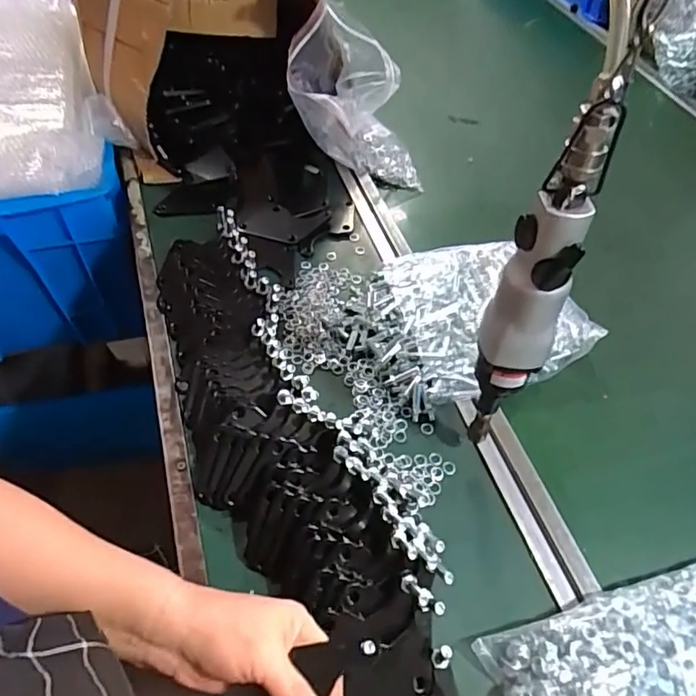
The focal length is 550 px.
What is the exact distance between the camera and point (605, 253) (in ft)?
2.86

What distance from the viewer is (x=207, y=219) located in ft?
2.32

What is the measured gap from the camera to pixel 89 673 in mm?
276

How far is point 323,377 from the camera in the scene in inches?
22.63

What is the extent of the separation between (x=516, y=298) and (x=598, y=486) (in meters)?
0.25

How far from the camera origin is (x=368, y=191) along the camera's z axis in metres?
0.76

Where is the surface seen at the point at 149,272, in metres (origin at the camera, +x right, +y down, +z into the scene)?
(-0.237, -0.089, 0.649)

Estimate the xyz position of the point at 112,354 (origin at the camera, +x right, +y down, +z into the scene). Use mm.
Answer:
(-595, 18, 1374)

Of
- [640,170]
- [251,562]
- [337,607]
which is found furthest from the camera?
[640,170]

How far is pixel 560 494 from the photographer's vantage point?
1.713 ft

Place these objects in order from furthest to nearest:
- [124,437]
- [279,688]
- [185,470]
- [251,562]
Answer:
[124,437] → [185,470] → [251,562] → [279,688]

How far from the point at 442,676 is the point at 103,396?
85.5 centimetres

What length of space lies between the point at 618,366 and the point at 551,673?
0.32 m

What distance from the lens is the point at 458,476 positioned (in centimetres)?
51.1

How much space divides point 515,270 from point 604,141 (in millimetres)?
92

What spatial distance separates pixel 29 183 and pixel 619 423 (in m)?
0.71

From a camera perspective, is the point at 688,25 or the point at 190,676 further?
the point at 688,25

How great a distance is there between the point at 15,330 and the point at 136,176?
11.91 inches

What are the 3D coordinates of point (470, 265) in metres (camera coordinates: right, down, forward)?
(0.140, -0.095, 0.639)

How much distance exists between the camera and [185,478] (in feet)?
1.62

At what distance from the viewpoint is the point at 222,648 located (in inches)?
12.57

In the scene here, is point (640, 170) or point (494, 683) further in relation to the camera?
point (640, 170)
